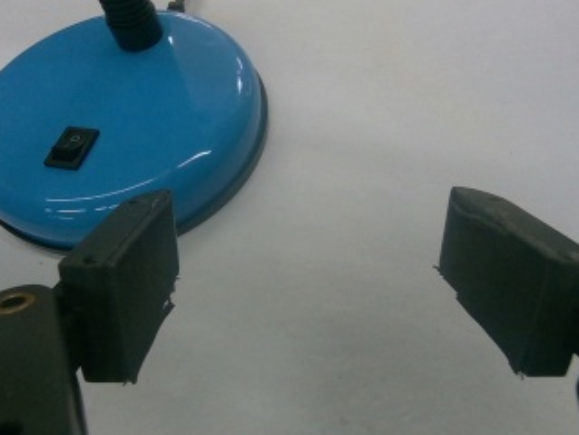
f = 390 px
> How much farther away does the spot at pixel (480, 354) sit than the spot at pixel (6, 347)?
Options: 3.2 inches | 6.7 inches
3.2 inches
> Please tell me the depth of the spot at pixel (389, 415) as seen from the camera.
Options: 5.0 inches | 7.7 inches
5.0 inches
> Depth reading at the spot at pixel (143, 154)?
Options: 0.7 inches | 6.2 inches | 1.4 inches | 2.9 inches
6.2 inches
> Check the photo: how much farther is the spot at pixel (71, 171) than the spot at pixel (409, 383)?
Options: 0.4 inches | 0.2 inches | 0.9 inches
0.9 inches
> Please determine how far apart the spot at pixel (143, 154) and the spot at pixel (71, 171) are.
1.1 inches
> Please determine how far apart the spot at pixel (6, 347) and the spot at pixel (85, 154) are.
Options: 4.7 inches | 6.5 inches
4.7 inches
